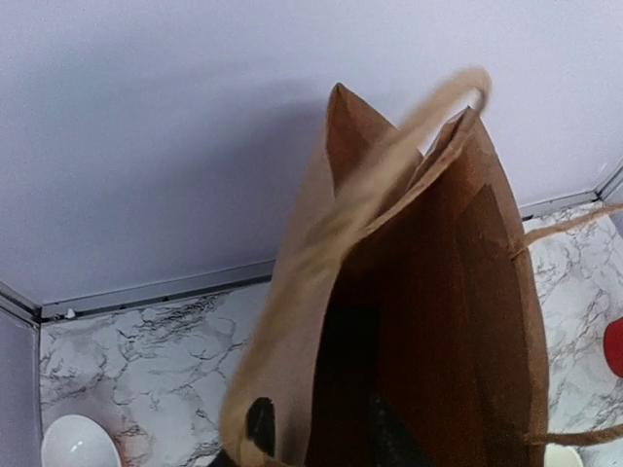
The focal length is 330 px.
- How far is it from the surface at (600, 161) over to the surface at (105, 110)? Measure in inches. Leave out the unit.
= 31
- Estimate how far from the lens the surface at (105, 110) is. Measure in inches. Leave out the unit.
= 8
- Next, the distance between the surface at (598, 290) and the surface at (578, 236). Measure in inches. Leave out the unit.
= 4
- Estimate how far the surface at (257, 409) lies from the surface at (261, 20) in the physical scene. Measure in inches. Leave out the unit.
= 9
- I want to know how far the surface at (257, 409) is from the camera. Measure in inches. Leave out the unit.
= 3
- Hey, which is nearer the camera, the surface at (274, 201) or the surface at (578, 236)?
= surface at (274, 201)
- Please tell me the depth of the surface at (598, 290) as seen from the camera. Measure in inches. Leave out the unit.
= 17
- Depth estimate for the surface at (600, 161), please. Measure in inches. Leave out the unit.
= 19
